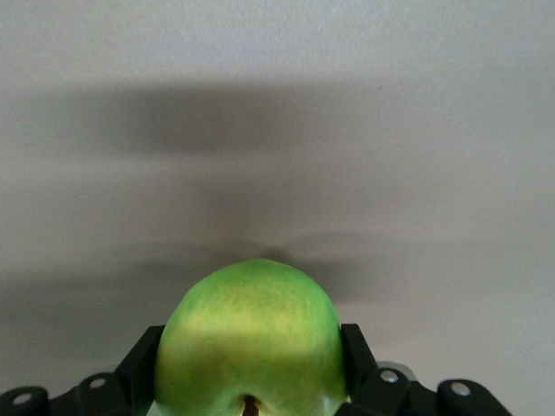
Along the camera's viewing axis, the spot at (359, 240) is 0.19 m out.
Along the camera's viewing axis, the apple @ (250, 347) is 0.12 m out.
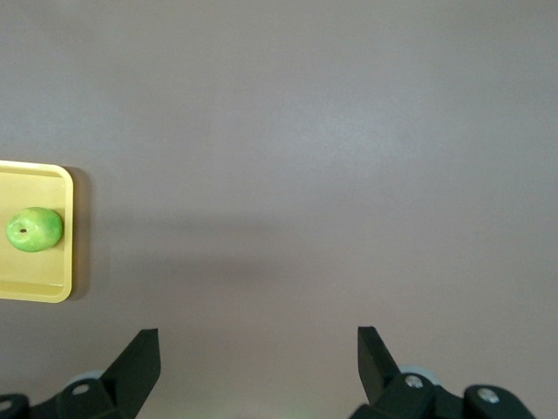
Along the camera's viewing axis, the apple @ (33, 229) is 0.58 m out.
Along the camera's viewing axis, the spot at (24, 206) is 0.65 m out.
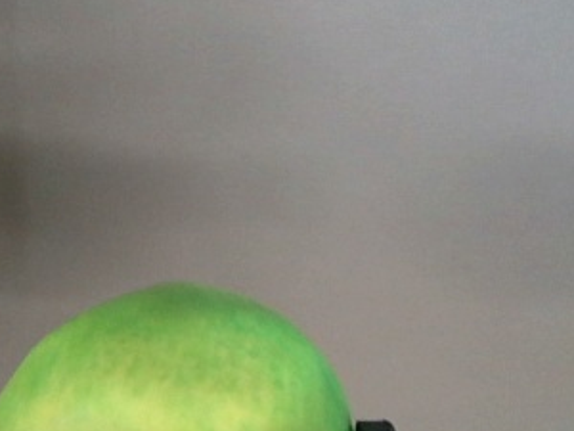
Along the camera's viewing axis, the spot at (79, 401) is 0.13 m out.
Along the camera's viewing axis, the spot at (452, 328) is 0.40 m out.
